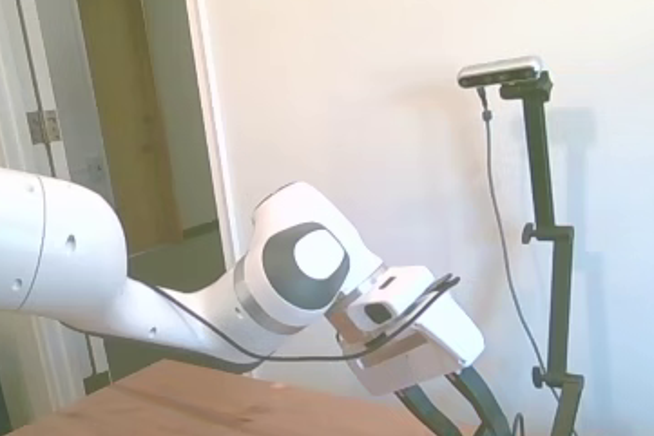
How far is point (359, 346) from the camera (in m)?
0.800
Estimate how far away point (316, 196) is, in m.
0.751
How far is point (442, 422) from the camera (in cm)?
80.5
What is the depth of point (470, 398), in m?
0.719
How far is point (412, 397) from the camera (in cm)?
80.2
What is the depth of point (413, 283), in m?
0.697
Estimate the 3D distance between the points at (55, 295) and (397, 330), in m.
0.345
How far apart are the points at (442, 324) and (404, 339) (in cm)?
6.0
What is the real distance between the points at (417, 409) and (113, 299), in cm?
39.5
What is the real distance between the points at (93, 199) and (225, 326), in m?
0.210
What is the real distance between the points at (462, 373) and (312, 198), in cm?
23.6
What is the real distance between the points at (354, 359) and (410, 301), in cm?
15.9
